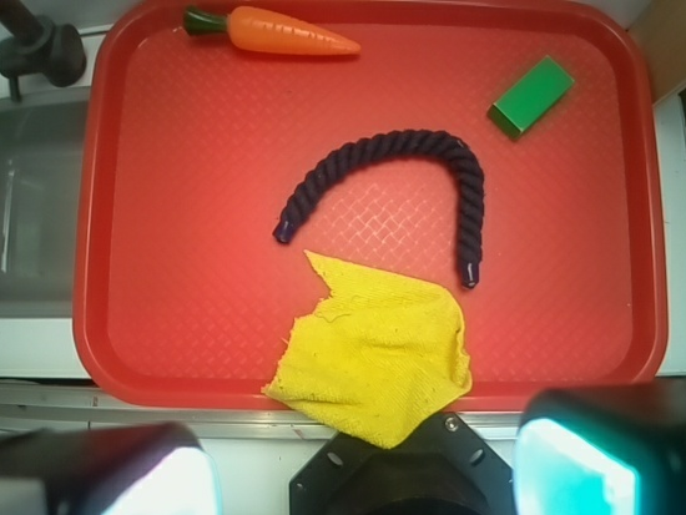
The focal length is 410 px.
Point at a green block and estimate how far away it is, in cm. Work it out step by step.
Pixel: (533, 96)
Opposite edges: (516, 82), (546, 112)
Apparent size = sqrt((546 - 516)^2 + (112 - 82)^2) = 42 px
Physical size ≈ 3.0 cm
Distance from the camera = focal length * physical size / apparent size = 410 * 3.0 / 42 = 29.3 cm
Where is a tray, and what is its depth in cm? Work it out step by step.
Pixel: (180, 248)
Opposite edges: (80, 205), (660, 205)
Apparent size = 660 - 80 = 580 px
Physical size ≈ 40.7 cm
Distance from the camera = focal length * physical size / apparent size = 410 * 40.7 / 580 = 28.8 cm
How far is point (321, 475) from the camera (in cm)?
24.9
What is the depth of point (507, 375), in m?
0.282
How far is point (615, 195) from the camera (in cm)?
29.4
